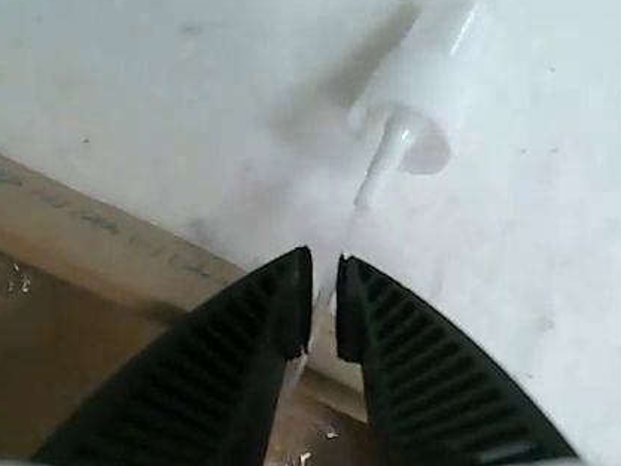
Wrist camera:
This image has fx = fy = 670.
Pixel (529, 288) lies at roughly 18 cm from the camera.
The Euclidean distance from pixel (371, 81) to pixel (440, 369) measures 9 cm.
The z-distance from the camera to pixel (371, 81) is 17 cm.
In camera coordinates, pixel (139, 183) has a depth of 17 cm.
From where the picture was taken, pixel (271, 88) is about 17 cm away.
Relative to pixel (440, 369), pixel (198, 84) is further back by 7 cm.
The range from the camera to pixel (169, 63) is 17 cm.
